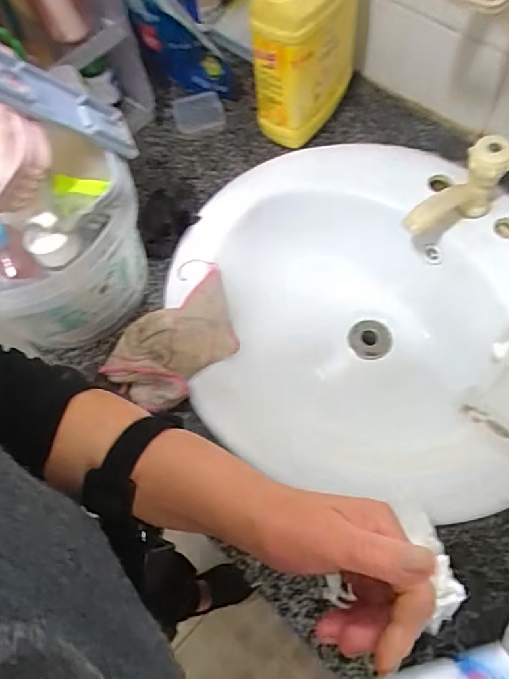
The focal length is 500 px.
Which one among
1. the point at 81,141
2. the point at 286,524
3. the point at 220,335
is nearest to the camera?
the point at 286,524

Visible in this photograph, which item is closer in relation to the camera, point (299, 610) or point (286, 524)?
point (286, 524)

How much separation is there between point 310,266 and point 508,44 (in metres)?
0.325

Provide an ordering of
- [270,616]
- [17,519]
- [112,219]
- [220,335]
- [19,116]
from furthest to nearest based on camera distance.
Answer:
[270,616] → [220,335] → [112,219] → [19,116] → [17,519]

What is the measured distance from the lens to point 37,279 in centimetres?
48.2

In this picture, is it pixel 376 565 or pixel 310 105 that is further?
pixel 310 105

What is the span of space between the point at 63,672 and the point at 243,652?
1.093 metres

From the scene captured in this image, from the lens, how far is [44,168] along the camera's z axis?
39.8cm

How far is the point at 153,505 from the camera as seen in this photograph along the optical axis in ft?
1.066

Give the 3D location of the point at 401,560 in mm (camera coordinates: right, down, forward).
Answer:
(70, 106, 240)

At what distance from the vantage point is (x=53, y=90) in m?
0.435

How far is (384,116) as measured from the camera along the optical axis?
70.8cm

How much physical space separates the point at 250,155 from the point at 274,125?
5.7cm

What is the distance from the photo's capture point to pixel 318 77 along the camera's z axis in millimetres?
600

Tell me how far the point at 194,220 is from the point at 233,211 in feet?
0.169

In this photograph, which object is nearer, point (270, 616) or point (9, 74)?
point (9, 74)

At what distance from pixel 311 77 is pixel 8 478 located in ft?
1.773

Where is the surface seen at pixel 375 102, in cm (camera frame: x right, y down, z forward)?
(17.2, -33.9, 71.9)

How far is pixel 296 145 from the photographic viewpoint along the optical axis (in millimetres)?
678

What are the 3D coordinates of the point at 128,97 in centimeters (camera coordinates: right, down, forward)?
(-18.6, -36.0, 75.5)

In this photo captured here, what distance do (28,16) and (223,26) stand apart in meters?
0.282

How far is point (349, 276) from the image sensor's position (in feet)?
2.212

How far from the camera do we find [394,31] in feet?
2.143
